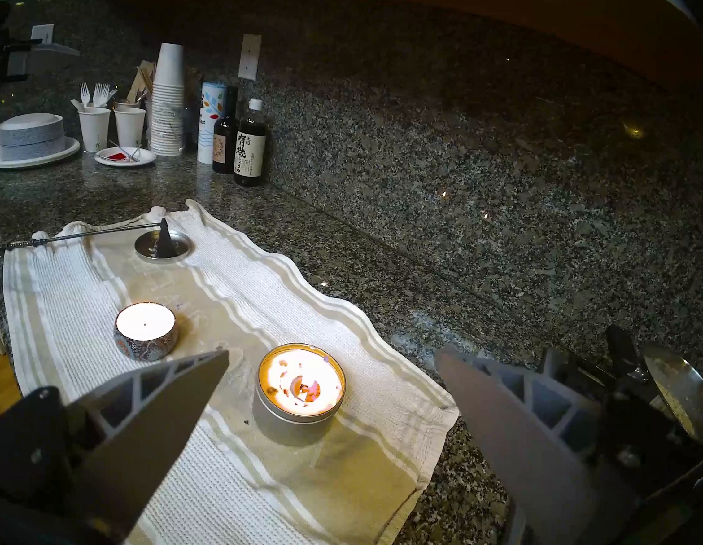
more distant of the spot at pixel x=138, y=296 / the small patterned candle at x=145, y=330: spot at pixel x=138, y=296
closest between the spot at pixel x=154, y=257 and the spot at pixel x=229, y=426: spot at pixel x=229, y=426
the long black candle snuffer at x=164, y=243 camera distance (centimetres): 43.4
the silver tin candle at x=301, y=394 z-depth (centimetres): 25.4
